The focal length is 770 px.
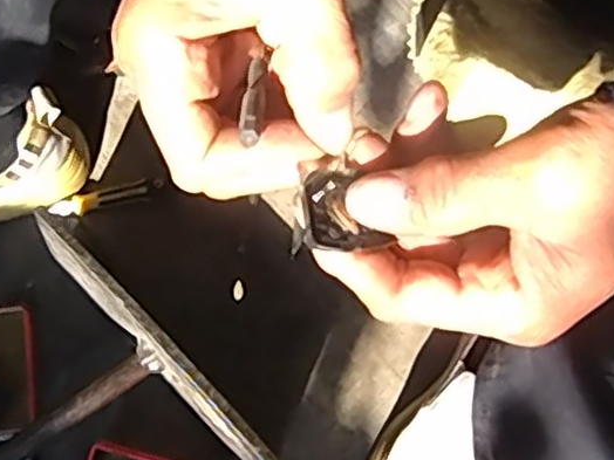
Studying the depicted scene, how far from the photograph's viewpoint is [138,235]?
0.632 meters

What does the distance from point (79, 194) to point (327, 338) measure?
0.782ft

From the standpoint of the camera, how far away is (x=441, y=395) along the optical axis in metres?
0.541

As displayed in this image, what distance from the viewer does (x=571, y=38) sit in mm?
430

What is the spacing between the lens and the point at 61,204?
2.104 ft

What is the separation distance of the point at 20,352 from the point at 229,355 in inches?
6.52

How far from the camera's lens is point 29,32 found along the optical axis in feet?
1.573

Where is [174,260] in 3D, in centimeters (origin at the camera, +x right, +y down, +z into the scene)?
(-11.0, 2.6, 63.1)

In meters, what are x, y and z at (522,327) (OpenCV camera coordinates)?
(0.069, 0.032, 0.250)

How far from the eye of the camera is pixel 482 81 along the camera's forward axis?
0.434m

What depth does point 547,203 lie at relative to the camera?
23.1 cm

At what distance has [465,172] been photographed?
0.794 feet

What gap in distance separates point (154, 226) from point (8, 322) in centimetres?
13.9

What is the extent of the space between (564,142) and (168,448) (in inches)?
17.46

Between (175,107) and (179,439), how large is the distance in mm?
389

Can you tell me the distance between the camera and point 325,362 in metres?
0.614

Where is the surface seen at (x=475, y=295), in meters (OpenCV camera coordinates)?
(0.054, 0.022, 0.252)
